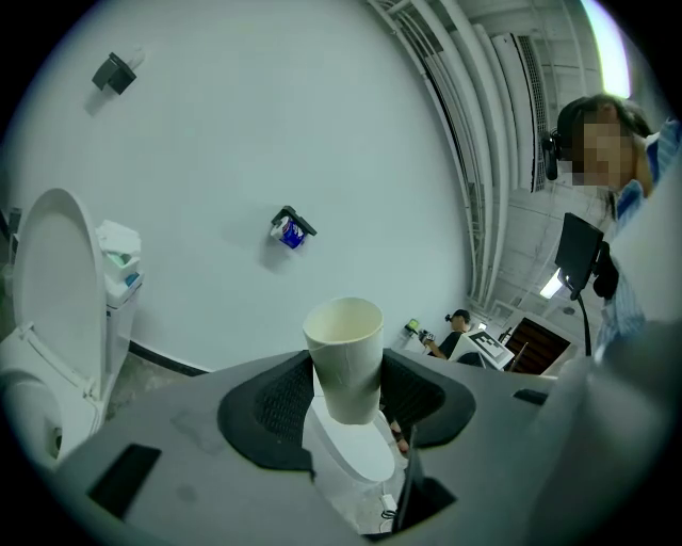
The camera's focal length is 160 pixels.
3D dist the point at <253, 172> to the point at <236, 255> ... 35.7 cm
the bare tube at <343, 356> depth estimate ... 7.1 cm
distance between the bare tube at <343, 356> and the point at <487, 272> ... 321.2 cm
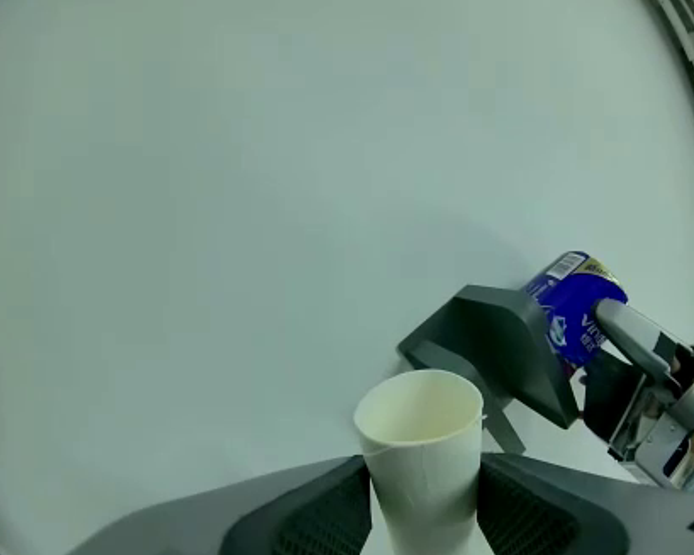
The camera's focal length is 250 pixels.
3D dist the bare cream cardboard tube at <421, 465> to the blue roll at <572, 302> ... 19.9 cm
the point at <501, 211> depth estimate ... 24.6 cm
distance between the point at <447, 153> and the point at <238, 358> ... 27.0 cm
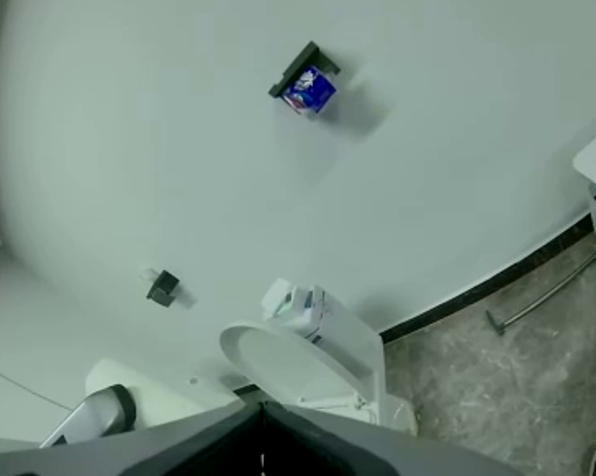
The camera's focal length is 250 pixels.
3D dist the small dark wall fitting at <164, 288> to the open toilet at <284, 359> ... 79.6 cm
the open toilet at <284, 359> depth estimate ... 67.0 cm
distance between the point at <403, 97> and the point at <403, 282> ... 66.7 cm
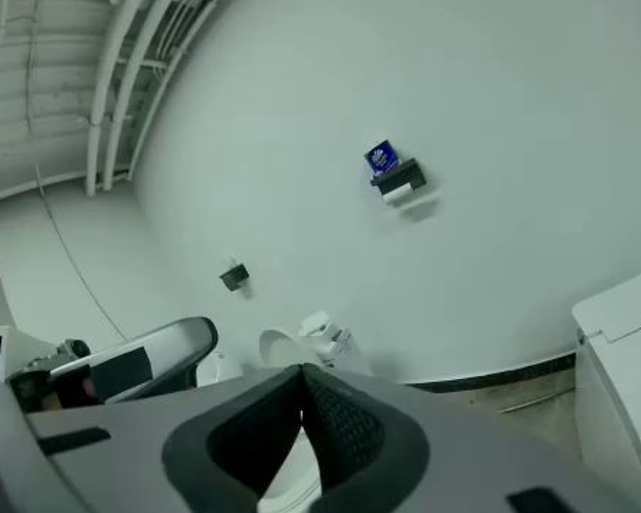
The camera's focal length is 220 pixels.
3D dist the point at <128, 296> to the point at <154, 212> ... 83.9 cm
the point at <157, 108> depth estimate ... 128.6 cm
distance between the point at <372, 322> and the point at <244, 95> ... 133.4 cm
